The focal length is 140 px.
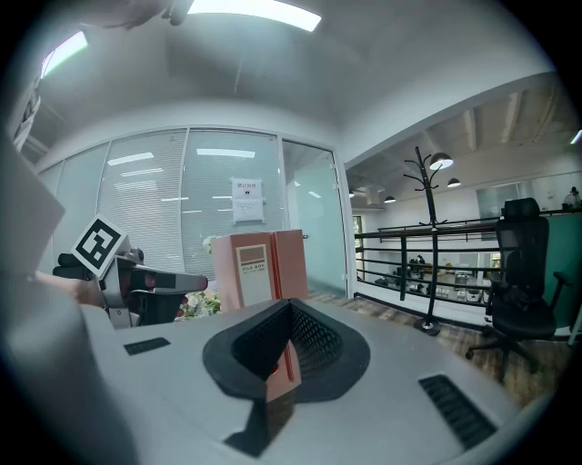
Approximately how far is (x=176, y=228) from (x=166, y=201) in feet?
0.995

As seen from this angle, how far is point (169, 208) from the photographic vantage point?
1104 millimetres

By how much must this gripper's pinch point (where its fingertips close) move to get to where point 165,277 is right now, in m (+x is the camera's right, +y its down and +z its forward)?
(-0.140, 0.001, 0.020)

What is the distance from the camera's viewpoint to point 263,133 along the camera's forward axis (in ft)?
5.062

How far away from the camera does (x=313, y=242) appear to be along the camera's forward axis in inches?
95.80

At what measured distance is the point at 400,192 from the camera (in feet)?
8.665

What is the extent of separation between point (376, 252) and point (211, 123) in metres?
2.941

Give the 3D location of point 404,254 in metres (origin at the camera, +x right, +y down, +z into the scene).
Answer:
(1.413, 0.281, 1.378)

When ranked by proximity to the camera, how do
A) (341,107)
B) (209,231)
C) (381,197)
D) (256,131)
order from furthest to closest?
(381,197), (341,107), (256,131), (209,231)

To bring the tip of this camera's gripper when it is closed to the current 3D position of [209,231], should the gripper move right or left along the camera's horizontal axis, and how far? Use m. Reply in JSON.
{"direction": "left", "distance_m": 0.777}

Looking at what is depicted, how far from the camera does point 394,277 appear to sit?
1547mm

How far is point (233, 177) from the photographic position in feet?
4.525

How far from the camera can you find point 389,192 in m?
2.829

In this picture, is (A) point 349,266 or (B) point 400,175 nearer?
(A) point 349,266

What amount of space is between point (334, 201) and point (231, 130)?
173.1cm

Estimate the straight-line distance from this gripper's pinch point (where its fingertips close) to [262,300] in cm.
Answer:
9.4

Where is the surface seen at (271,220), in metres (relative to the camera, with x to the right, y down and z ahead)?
(-0.192, -0.130, 1.533)

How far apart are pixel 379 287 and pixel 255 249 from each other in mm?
2210

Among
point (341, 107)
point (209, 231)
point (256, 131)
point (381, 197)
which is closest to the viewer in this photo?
point (209, 231)

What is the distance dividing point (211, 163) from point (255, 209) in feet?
2.338

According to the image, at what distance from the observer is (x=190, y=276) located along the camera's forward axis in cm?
15.1

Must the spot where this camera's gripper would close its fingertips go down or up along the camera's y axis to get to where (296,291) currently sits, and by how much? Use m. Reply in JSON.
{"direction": "down", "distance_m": 0.049}

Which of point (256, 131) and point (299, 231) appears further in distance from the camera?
point (256, 131)

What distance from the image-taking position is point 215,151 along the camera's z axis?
4.301 ft

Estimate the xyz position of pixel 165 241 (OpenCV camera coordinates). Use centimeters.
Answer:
(-119.2, 9.1, 107.6)

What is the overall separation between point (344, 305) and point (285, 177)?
1947 millimetres

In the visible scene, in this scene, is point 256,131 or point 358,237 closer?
point 256,131
